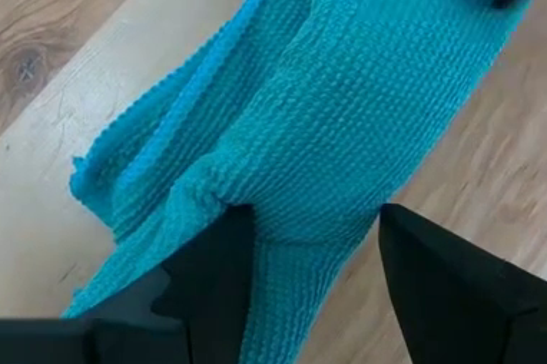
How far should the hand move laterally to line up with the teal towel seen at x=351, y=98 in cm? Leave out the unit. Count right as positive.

0.6

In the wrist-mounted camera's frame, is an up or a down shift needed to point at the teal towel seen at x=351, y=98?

up

